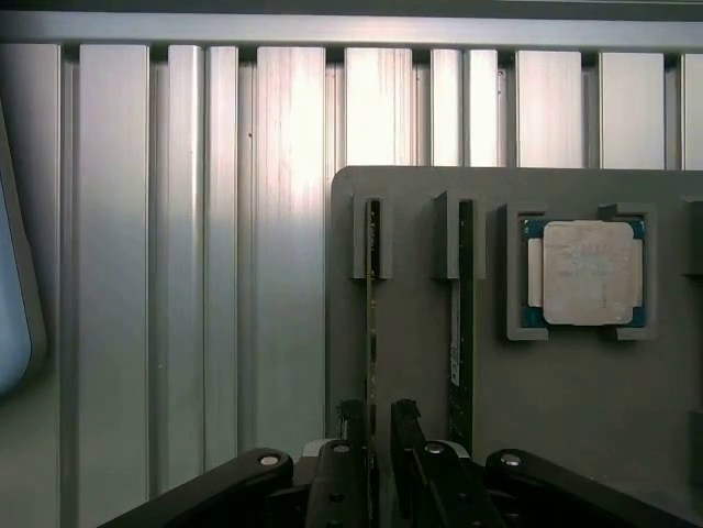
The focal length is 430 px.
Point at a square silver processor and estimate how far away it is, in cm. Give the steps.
Position in the image: (591, 275)
Edges: (591, 221), (591, 325)
Span in pixels = 325 − 221 = 104 px
Actual span ≈ 4.3 cm
Distance = focal length × actual span / span in pixels = 430 × 4.3 / 104 = 17.8 cm
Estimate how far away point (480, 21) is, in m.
0.200
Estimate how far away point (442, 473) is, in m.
0.093
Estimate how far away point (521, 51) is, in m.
0.200
